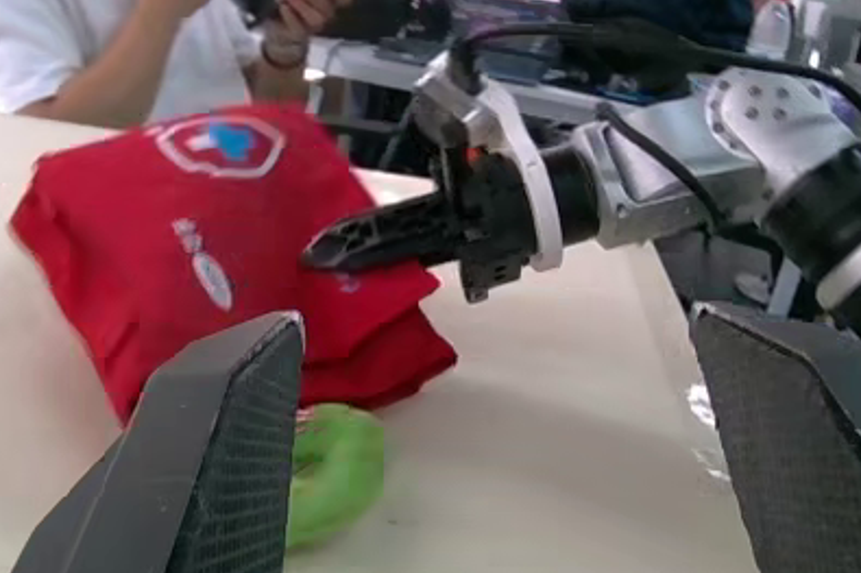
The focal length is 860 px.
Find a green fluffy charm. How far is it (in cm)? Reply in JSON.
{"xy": [338, 449], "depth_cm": 31.9}
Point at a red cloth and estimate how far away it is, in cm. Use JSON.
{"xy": [168, 232], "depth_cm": 37.4}
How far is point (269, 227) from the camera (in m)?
0.40
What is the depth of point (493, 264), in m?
0.40
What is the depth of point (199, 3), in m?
0.95
